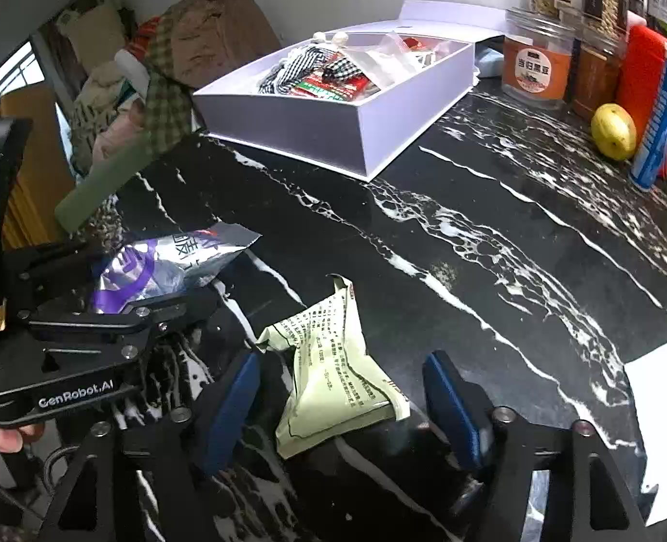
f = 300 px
The depth gap between pixel (517, 169) and the farther pixel (353, 94) is 0.084 m.
Seen from the camera, the pale green packet near (335, 370) lies at a depth of 0.111 m.
A straight line from the pale green packet near (335, 370) to pixel (294, 246) would be 0.086 m long.
The photo places pixel (294, 246) at a depth of 0.175 m.
Weighing pixel (101, 220) against pixel (386, 458) for camera distance, the nearer is pixel (386, 458).
The distance from the camera to pixel (384, 375) is 0.111 m.
